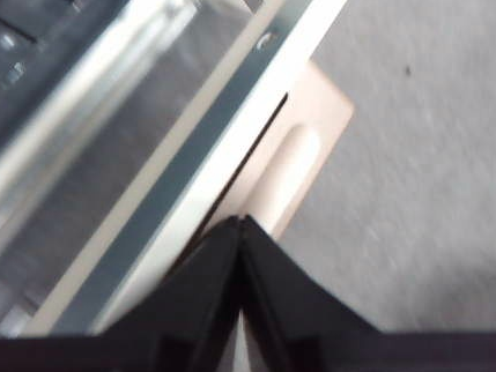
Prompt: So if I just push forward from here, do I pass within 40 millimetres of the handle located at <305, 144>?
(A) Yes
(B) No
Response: A

